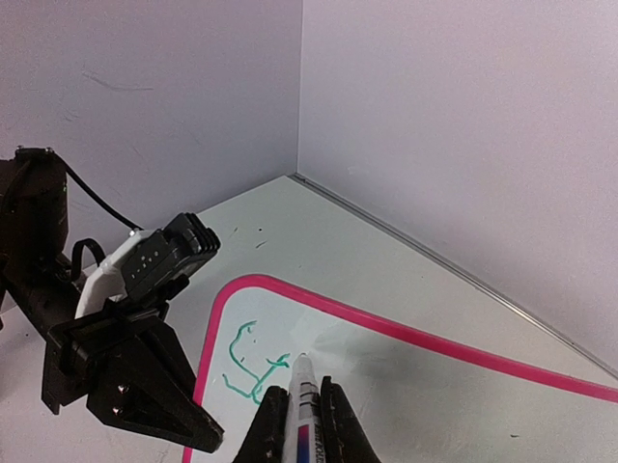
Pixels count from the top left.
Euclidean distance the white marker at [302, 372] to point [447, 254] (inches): 21.3
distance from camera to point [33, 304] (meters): 0.171
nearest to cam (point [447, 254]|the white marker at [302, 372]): white marker at [302, 372]
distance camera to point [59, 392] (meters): 0.140
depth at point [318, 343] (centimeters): 15.1
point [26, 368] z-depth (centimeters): 32.9
